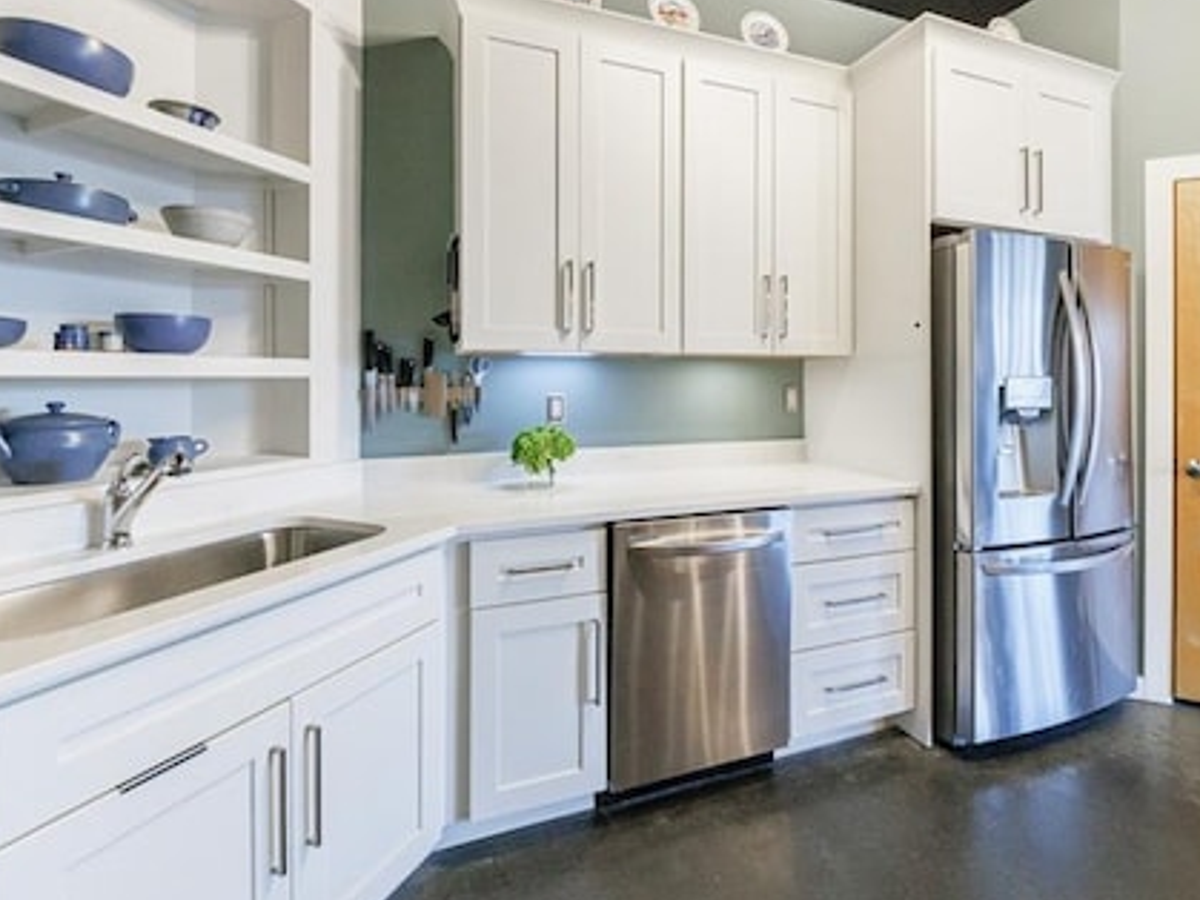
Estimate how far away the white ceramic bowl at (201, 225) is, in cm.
178.2
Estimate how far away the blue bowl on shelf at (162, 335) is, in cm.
169.3
